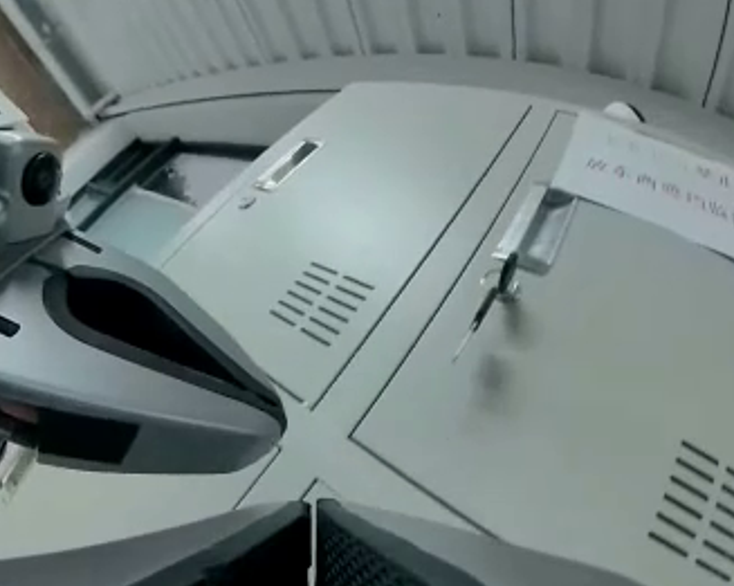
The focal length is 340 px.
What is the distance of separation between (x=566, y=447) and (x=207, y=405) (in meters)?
0.19

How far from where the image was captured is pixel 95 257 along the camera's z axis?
0.341 feet

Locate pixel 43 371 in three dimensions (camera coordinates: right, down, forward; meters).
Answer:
(-0.075, 0.017, 0.058)

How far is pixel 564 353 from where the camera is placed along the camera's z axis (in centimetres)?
20.3

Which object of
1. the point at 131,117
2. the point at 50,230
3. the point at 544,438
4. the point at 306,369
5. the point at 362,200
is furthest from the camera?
the point at 131,117

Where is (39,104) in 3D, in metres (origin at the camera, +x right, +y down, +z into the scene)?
(-3.925, -2.531, 2.859)

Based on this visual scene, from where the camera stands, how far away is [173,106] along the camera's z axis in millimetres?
2452

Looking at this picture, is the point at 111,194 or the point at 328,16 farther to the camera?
the point at 111,194

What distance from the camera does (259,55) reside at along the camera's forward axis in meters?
1.93

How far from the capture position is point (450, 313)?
0.771 ft

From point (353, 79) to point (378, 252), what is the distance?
5.175 ft

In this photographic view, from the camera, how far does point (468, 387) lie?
20.2 cm

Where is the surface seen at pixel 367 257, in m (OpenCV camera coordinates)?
(0.000, -0.029, 0.280)

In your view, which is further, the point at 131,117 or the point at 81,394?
the point at 131,117

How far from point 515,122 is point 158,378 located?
0.42 meters

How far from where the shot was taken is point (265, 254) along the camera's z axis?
310 mm

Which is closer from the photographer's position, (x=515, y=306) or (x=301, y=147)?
(x=515, y=306)

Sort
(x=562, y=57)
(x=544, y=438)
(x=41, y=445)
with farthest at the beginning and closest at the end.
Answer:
(x=562, y=57)
(x=544, y=438)
(x=41, y=445)

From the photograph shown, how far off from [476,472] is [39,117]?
17.928ft

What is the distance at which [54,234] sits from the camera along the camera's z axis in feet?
0.31

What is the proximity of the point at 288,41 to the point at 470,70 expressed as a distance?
3.610ft

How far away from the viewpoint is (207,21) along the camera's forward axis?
6.041ft

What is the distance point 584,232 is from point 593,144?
13.6 cm
